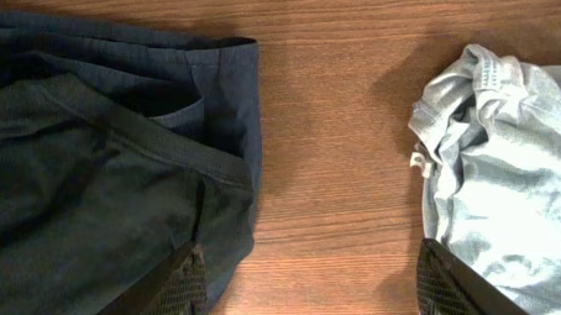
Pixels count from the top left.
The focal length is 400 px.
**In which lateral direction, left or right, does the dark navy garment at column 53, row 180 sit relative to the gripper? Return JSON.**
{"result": "left"}

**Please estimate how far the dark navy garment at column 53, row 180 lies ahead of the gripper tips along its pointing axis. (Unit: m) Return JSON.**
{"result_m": 0.156}

